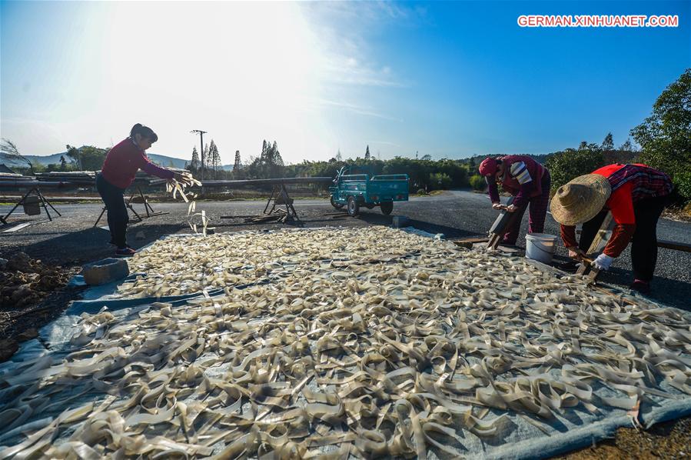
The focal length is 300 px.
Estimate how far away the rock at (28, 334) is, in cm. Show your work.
Edges: (16, 338), (38, 331)
Real size ≈ 19.3 cm
Size in the image = √((38 - 16)² + (338 - 331)²) = 23 px
Distance = focal length × real size / size in the image = 300 × 19.3 / 23 = 251.7 cm
